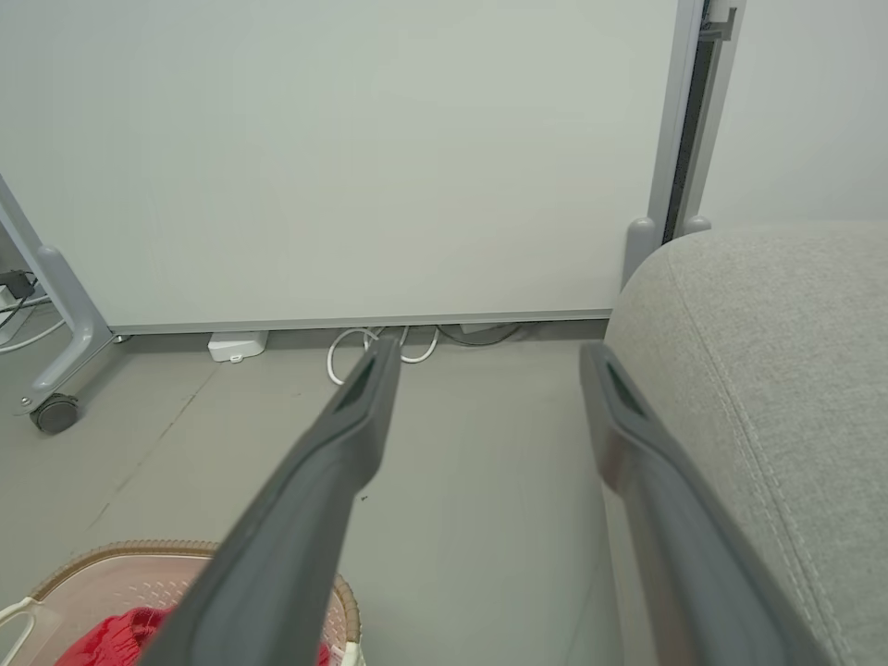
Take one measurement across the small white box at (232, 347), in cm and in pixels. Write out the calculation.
Actual span ≈ 9.8 cm
Edge pixels: (208, 348), (264, 346)
Apparent span = √((264 - 208)² + (348 - 346)²) = 56 px
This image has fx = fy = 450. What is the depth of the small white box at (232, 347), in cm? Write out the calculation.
Depth = focal length · actual span / apparent span = 450 · 9.8 / 56 = 78.8 cm
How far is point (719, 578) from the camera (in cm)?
5.6
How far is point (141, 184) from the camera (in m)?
0.64
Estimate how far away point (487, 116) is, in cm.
57.7
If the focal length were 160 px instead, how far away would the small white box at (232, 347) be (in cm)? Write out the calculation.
Depth = focal length · actual span / apparent span = 160 · 9.8 / 56 = 28.0 cm
